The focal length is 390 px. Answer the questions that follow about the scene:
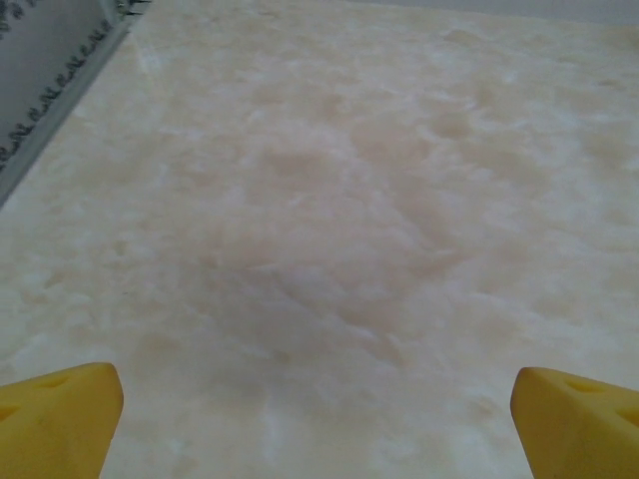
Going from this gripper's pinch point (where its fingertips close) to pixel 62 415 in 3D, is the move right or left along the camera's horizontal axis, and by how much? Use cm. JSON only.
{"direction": "left", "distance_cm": 4.9}

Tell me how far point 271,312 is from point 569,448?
20.1 cm

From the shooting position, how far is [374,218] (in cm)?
30.1

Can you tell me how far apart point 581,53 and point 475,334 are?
353mm

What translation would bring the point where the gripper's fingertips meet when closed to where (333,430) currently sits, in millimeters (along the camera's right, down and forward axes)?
(11, 73, 129)

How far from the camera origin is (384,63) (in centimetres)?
40.3

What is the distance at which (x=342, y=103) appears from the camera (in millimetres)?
370

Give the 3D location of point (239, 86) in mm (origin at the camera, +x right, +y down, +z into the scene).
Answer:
(-73, -154, 385)

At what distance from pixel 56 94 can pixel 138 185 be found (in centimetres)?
22.8

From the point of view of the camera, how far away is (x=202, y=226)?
298mm

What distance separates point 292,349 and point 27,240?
0.217 m

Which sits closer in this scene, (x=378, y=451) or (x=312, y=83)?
(x=378, y=451)

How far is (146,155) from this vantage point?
13.26 inches

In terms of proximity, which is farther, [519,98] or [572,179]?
[519,98]

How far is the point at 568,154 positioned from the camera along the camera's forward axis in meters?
0.335

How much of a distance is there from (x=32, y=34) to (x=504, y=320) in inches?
20.56

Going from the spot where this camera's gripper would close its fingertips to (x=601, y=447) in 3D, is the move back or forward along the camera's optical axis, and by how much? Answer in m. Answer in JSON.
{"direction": "back", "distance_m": 0.027}

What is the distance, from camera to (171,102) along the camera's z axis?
1.228ft

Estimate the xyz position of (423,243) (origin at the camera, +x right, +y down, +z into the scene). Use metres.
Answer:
(0.081, 0.001, 0.288)

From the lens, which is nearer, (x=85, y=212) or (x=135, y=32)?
(x=85, y=212)

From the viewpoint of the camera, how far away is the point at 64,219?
0.302 meters

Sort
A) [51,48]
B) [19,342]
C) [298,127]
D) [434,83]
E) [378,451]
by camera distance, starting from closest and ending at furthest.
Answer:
[378,451], [19,342], [298,127], [434,83], [51,48]

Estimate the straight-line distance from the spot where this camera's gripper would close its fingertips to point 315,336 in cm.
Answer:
16.0

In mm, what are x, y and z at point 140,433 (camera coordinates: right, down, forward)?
(-98, 109, 222)

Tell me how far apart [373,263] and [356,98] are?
18.0 cm

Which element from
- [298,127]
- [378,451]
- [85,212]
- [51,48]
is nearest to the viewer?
[378,451]

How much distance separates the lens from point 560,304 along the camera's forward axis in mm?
262
